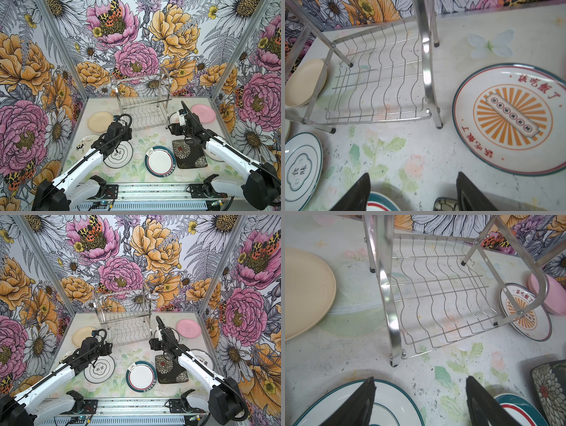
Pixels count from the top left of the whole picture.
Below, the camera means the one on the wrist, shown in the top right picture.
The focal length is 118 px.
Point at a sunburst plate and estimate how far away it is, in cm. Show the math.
Location: (517, 118)
Edges: (516, 174), (520, 64)
Apparent size = sqrt((520 - 516)^2 + (174 - 64)^2) = 110 px
True size: about 19.4 cm
Depth = focal length * true size / apparent size = 118 * 19.4 / 110 = 20.8 cm
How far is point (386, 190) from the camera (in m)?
0.251
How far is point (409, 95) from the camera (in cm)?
31.2
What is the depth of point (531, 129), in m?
0.209
